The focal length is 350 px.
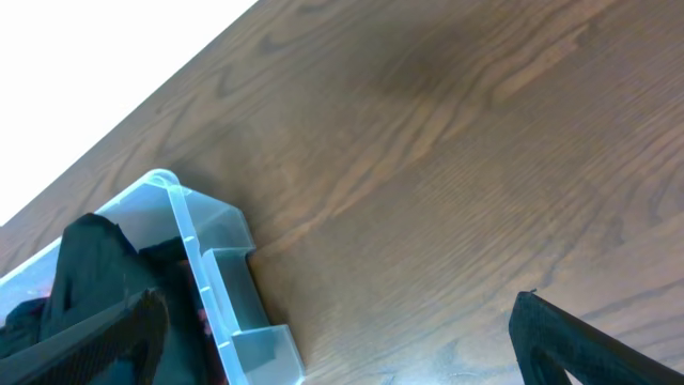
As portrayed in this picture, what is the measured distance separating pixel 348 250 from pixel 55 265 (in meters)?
0.349

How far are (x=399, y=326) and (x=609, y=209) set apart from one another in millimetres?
235

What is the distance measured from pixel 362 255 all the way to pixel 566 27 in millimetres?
328

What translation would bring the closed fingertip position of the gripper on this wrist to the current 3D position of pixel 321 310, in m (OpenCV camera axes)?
(-0.020, 0.104, 0.309)

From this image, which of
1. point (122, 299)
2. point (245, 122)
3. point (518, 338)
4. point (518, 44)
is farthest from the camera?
point (245, 122)

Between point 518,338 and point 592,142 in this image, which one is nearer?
point 518,338

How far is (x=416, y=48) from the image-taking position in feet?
1.368

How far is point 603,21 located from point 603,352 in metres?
0.417

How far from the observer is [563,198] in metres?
0.338

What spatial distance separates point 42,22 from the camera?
41.1 centimetres

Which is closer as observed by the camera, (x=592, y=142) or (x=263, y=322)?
(x=592, y=142)

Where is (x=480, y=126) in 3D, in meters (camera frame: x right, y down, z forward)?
(0.154, -0.070, 0.377)

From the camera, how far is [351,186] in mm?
416

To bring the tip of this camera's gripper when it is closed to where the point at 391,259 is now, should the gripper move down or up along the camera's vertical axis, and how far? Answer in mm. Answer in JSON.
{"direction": "down", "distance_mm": 41}

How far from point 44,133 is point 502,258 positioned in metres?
0.663

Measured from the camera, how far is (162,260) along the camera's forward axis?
1.193ft

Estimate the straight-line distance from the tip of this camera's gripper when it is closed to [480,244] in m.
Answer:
0.301

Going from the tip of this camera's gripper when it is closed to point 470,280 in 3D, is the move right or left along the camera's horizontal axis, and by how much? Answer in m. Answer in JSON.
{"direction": "right", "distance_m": 0.136}

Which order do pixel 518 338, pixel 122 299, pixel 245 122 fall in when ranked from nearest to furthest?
pixel 518 338, pixel 122 299, pixel 245 122

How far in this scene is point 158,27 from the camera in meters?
0.480

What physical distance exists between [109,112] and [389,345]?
0.547m

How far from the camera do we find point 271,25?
499 millimetres

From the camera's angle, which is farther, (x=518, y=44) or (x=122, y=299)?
(x=518, y=44)

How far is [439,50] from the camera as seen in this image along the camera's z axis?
0.407m

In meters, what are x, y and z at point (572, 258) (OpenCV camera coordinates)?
(0.223, 0.064, 0.328)

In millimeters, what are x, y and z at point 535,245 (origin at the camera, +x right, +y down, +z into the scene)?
(194, 54, 340)

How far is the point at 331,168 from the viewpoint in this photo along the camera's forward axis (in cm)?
42.9
